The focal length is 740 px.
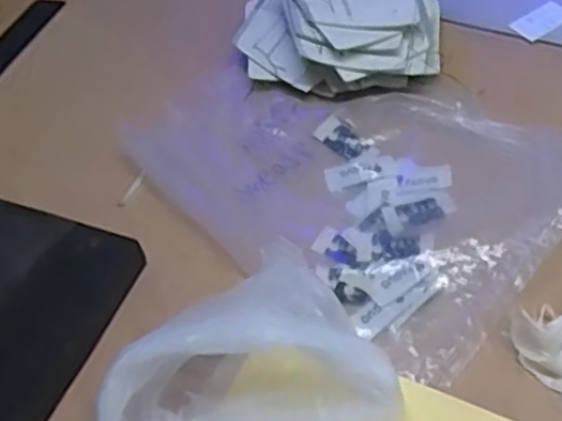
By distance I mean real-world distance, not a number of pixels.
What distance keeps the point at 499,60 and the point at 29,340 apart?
0.366m

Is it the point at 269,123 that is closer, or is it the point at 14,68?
the point at 269,123

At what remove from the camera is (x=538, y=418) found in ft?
1.211

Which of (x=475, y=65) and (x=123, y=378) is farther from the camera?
(x=475, y=65)

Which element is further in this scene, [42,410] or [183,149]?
[183,149]

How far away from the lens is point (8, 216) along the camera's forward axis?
0.459 m

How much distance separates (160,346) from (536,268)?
20.6 centimetres

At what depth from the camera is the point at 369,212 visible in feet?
1.513

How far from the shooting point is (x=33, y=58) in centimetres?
59.1

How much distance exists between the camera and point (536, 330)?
39.0 cm

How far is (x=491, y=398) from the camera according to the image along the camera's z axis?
379 mm

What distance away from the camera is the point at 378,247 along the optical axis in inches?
17.48

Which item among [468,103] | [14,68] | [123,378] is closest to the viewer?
[123,378]

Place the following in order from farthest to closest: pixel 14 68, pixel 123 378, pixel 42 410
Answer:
pixel 14 68, pixel 42 410, pixel 123 378

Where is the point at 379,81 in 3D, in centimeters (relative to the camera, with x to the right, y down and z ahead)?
(7.1, -9.2, 52.1)

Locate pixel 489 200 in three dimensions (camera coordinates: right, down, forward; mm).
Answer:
(131, -6, 449)

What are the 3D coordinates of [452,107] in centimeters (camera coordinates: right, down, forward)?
(11.7, -7.1, 49.5)

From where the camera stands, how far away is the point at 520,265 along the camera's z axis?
39.9cm

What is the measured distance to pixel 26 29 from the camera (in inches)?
23.65

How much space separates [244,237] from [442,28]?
23.1 cm

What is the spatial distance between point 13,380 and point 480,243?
0.263 m

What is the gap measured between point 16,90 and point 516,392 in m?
0.416

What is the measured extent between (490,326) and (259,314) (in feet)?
0.420
